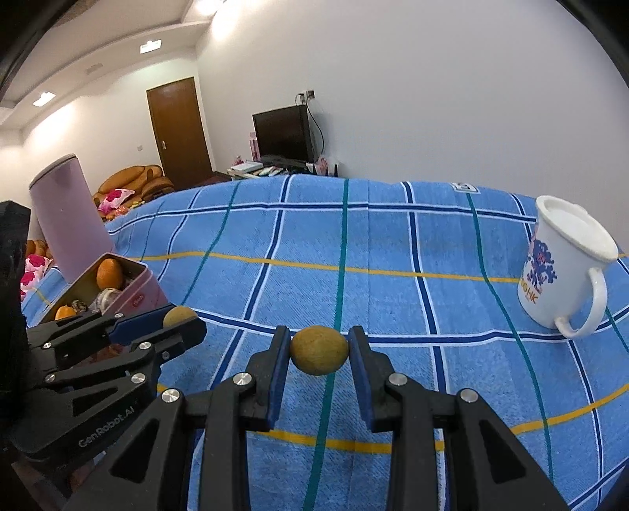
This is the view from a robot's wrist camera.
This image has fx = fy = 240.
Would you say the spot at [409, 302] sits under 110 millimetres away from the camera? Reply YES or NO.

NO

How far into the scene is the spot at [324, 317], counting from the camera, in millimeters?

194 millimetres

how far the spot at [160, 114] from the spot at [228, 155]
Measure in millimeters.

1639 millimetres

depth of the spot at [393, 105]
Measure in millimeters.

1028 millimetres

